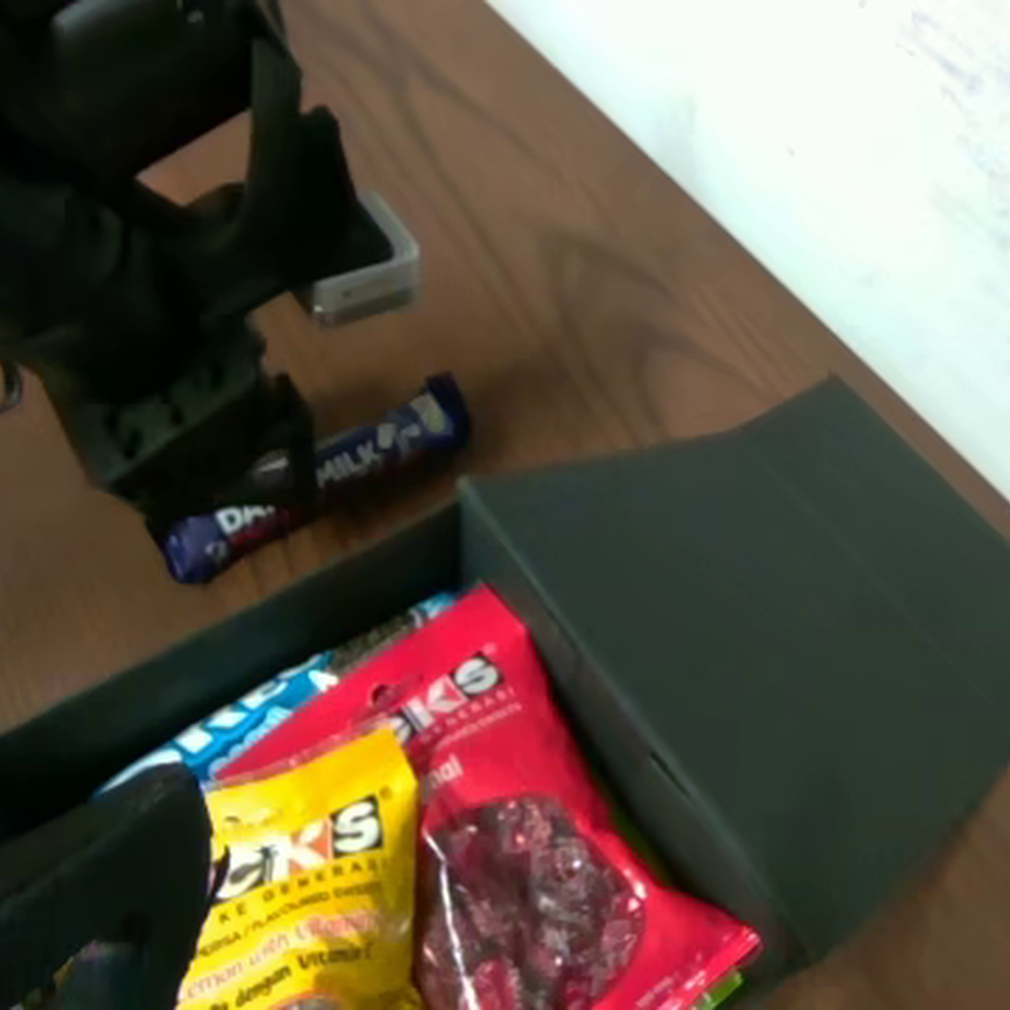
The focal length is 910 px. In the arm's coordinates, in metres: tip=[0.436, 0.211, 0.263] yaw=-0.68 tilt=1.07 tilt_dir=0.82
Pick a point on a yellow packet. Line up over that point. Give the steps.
Yellow packet: at (315, 826)
Going straight down, the gripper lands: below the picture
Error right in the picture ≈ -0.073 m
Error up in the picture ≈ 0.054 m
Picture right, in the arm's axes = (cos(yaw), sin(yaw)) = (cos(-0.68), sin(-0.68)) = (0.778, -0.629)
Picture up, in the arm's axes = (-sin(yaw), cos(yaw)) = (0.629, 0.778)
Move = error right × picture right + error up × picture up = -0.073 × (0.778, -0.629) + 0.054 × (0.629, 0.778) = (-0.023, 0.088) m
Target = tip + move = (0.436, 0.211) + (-0.023, 0.088) = (0.413, 0.299) m
Length of the move = √((-0.023)² + 0.088²) = 0.091 m
Lined up before the move (within 0.02 m)? 0.091 ≥ 0.02, so no
